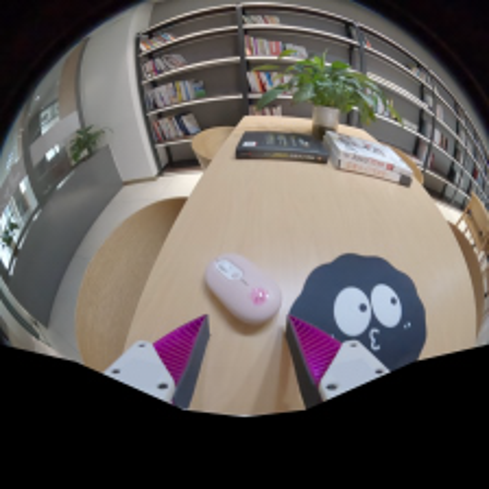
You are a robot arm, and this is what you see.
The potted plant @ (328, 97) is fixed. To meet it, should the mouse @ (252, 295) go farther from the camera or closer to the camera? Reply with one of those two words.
Farther.

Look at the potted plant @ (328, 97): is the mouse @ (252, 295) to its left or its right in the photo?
Left.

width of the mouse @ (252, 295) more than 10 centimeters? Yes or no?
No.

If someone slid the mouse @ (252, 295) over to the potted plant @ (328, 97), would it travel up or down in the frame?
Up.

